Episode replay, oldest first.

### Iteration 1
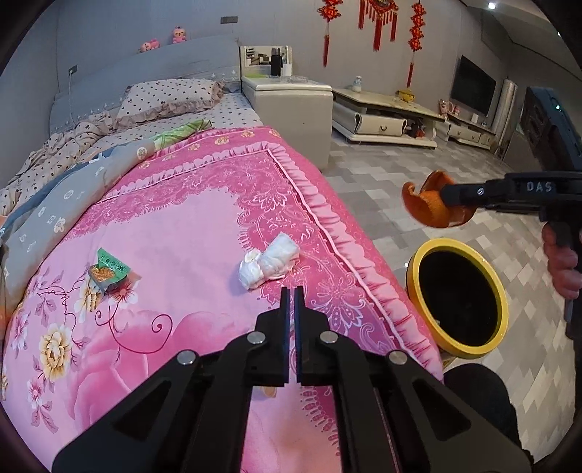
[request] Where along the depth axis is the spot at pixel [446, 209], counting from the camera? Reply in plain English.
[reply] Roughly 160 mm.
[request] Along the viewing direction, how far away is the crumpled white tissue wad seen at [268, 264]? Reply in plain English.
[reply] Approximately 276 mm.
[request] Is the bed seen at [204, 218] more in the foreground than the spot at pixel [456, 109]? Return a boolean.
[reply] true

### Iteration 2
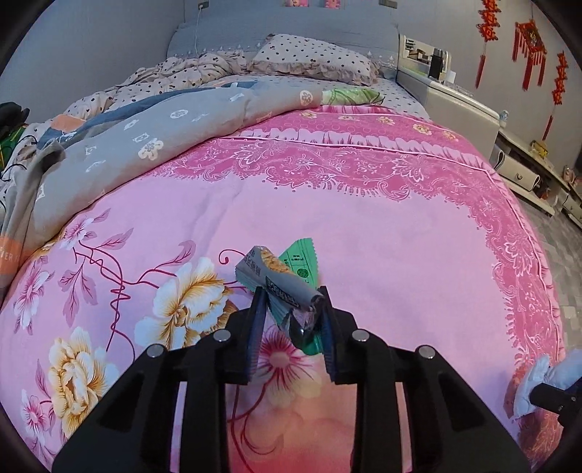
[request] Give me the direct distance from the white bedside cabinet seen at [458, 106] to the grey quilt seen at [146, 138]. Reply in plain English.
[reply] Somewhere around 1162 mm.
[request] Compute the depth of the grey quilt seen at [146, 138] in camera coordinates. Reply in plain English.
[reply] 317 mm or so.
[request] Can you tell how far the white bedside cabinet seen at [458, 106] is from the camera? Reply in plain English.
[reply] The white bedside cabinet seen at [458, 106] sits about 671 mm away.
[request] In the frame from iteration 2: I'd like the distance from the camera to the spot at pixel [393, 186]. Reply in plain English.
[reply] Close to 262 mm.
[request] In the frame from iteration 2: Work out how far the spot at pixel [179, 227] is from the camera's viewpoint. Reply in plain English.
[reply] About 213 mm from the camera.

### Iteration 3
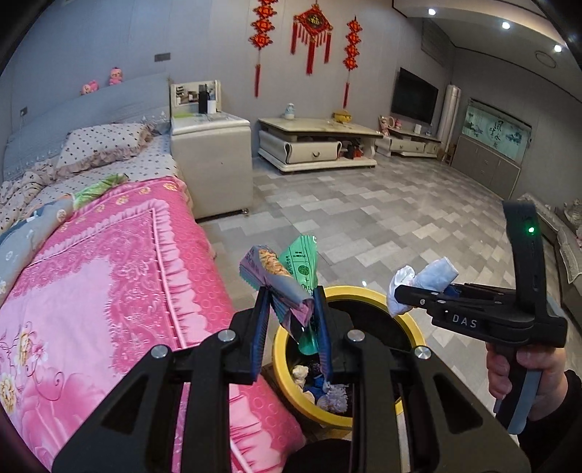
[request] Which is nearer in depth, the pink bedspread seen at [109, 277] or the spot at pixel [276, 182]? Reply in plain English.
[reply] The pink bedspread seen at [109, 277], it seems.
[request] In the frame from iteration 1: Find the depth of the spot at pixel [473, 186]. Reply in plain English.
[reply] 135 mm or so.
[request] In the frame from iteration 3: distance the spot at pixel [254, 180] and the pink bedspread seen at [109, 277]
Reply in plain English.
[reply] Around 1682 mm, point to point.
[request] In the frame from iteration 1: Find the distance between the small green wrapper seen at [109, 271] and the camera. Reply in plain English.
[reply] About 258 mm from the camera.
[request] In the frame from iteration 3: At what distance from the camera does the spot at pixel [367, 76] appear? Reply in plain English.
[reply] Close to 2454 mm.
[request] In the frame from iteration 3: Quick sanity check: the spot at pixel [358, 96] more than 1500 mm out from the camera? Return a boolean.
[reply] true
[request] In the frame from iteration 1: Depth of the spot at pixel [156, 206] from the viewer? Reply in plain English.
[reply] That's 411 mm.
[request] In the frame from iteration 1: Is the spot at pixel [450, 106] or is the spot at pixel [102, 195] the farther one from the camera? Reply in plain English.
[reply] The spot at pixel [450, 106] lies farther out.
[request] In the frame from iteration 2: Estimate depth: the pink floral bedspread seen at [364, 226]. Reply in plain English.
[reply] It's 218 mm away.
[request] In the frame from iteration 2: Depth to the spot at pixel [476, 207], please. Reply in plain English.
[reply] It's roughly 230 mm from the lens.
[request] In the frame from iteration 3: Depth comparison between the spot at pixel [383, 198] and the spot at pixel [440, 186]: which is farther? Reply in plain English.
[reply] The spot at pixel [440, 186] is further away.
